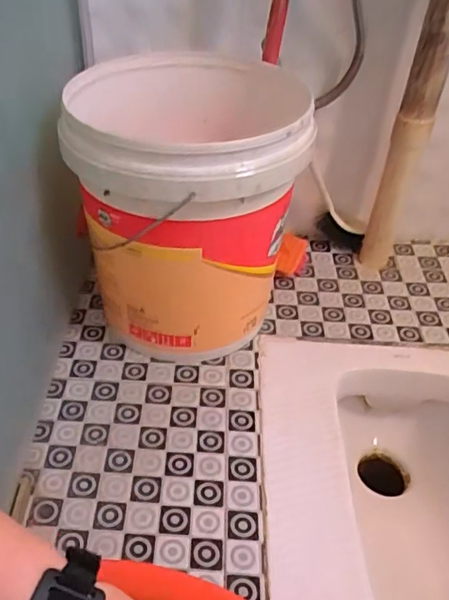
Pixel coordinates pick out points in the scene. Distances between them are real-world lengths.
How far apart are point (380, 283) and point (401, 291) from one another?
0.114 ft

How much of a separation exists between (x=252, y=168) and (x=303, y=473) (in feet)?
1.173

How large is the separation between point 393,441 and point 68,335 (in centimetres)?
52.9

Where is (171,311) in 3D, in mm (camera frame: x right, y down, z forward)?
(-71, 17, 718)

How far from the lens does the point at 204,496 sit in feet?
2.016

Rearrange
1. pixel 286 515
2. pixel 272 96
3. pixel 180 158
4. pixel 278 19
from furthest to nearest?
pixel 272 96
pixel 278 19
pixel 286 515
pixel 180 158

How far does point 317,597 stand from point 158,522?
0.184 meters

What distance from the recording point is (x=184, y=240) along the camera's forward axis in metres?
0.646

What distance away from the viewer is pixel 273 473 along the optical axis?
0.651 meters

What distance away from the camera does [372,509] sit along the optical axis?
0.814 meters

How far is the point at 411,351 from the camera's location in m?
0.810

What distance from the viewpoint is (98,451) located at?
653mm

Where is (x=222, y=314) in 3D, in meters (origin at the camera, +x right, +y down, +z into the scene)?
(-0.003, 0.020, 0.730)

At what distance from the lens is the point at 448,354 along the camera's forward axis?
80.6cm

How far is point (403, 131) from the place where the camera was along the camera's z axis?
2.581 ft

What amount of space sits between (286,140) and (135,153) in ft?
0.524

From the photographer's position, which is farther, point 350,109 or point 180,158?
point 350,109

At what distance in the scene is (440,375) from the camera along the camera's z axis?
0.770 meters

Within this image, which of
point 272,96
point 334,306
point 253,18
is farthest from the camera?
point 253,18

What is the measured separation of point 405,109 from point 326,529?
0.551 meters

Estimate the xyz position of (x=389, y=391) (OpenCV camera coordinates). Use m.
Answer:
(0.237, 0.134, 0.794)

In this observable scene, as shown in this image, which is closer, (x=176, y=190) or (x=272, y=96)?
(x=176, y=190)

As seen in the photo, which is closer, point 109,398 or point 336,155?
point 109,398
